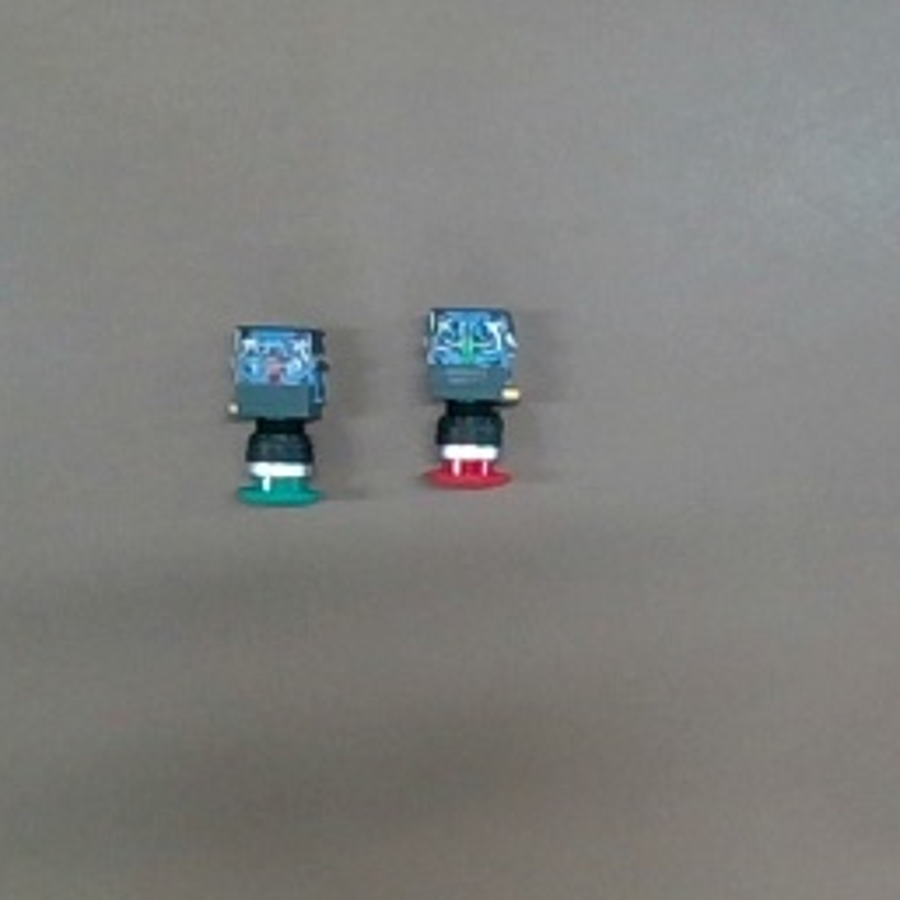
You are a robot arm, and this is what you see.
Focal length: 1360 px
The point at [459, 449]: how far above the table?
roughly 27 millimeters
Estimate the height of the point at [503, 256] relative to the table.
roughly 0 millimeters
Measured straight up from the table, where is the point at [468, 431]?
roughly 24 millimeters
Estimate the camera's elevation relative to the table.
roughly 627 millimeters
